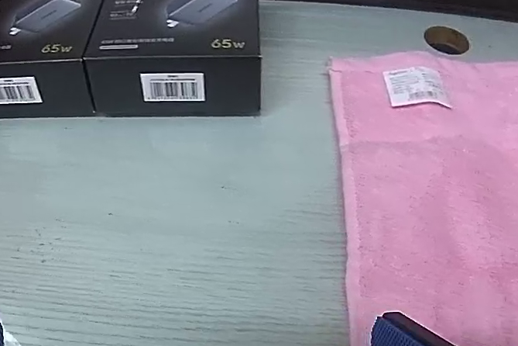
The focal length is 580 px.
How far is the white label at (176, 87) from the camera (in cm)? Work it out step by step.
Physical span ≈ 3.7 cm
Opposite edges: (142, 87), (204, 87)
Span in pixels = 204 - 142 = 62 px
Depth = focal length × physical span / span in pixels = 580 × 3.7 / 62 = 34.6 cm
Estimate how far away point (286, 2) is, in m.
0.440
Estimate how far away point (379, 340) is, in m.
0.135
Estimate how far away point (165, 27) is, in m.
0.346
